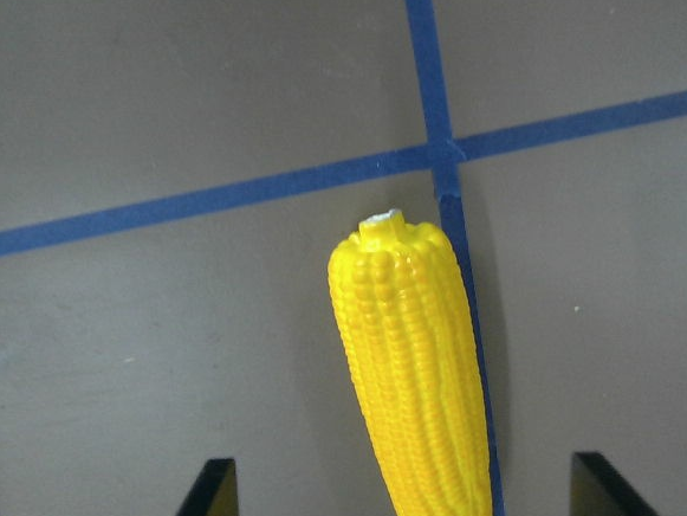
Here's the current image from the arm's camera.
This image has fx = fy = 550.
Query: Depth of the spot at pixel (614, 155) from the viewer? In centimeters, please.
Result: 22.1 centimeters.
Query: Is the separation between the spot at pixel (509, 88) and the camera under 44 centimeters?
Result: Yes.
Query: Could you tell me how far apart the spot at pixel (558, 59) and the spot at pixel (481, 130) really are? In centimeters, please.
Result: 3.9 centimeters.
